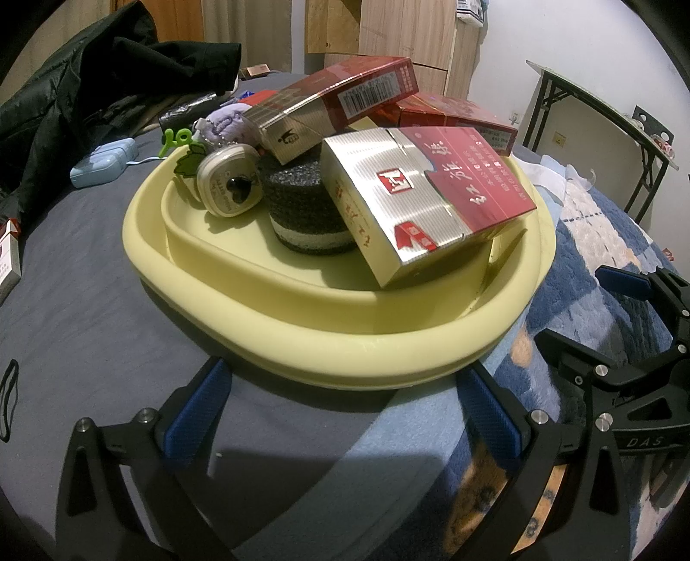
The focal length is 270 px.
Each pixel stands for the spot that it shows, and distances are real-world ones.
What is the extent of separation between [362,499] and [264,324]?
7.3 centimetres

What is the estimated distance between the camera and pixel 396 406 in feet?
0.316

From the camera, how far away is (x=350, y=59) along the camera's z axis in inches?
4.17

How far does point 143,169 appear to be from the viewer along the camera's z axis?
0.208 m

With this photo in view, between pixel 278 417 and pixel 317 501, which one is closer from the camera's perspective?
pixel 317 501

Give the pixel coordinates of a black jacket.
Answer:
(86, 86)

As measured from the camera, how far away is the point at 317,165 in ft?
0.362

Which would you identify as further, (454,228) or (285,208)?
(285,208)

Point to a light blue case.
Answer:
[104,163]

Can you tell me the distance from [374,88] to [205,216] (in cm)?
13.2

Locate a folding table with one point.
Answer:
(591, 99)

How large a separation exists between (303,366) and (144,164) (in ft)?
0.990

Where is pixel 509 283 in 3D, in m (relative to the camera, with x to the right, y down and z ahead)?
(0.070, -0.001, 0.094)

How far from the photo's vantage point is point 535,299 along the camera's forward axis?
125 millimetres

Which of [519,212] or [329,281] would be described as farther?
[329,281]

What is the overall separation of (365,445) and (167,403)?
74mm

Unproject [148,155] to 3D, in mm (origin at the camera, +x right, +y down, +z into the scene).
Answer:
(-235, -160, 229)

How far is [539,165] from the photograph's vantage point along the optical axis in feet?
0.695

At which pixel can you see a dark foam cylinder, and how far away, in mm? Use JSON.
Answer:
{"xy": [298, 202], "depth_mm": 111}

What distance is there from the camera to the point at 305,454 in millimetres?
85

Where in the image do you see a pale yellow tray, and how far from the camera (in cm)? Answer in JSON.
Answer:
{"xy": [276, 341], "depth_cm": 7.4}

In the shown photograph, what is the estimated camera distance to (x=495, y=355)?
0.110 meters

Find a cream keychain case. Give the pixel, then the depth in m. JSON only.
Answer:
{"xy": [229, 181], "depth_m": 0.134}
